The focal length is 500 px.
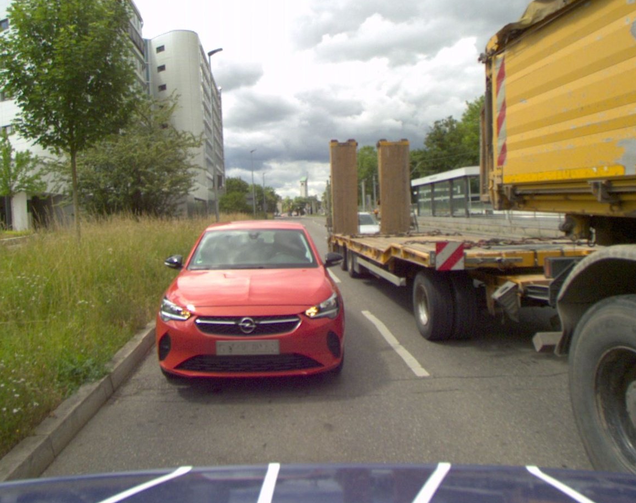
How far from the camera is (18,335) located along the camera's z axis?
5168 millimetres

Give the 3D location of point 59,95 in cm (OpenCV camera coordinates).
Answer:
(-538, -322, 979)

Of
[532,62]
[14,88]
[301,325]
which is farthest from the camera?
[14,88]

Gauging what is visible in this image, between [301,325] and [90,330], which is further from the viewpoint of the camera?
[90,330]

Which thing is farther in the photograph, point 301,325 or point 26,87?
point 26,87

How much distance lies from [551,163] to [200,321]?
2791mm

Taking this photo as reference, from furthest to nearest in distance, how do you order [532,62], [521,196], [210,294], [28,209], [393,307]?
[28,209]
[393,307]
[210,294]
[521,196]
[532,62]

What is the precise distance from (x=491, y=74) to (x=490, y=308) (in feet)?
9.35

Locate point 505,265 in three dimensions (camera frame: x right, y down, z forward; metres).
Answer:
(2.00, 0.14, 5.68)

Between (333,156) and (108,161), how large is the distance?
28.4 ft

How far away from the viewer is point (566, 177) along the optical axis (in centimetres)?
275

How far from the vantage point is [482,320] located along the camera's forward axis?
588 cm

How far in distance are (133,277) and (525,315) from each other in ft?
17.0

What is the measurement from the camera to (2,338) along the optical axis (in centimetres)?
517

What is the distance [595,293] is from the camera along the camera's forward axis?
265 cm

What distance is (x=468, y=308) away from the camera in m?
5.52

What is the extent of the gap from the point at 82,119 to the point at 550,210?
981 cm

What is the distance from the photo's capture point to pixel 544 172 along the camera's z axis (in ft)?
9.69

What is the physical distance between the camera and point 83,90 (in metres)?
9.71

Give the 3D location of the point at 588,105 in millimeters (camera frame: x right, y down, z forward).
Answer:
(1307, -717, 2529)

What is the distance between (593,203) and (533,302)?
269 centimetres

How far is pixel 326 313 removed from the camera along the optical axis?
4409 millimetres

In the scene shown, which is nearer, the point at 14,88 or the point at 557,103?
the point at 557,103
